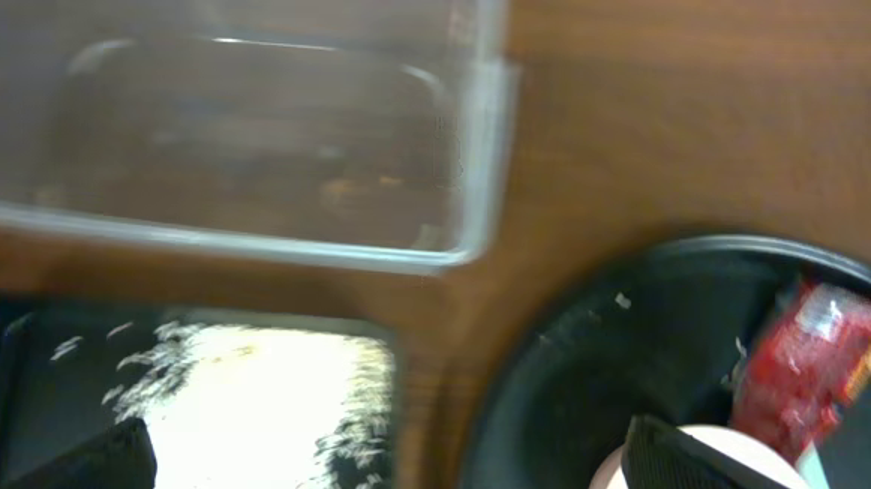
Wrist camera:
From the end effector fingertips to the black tray near (616, 360) it is 262 mm.
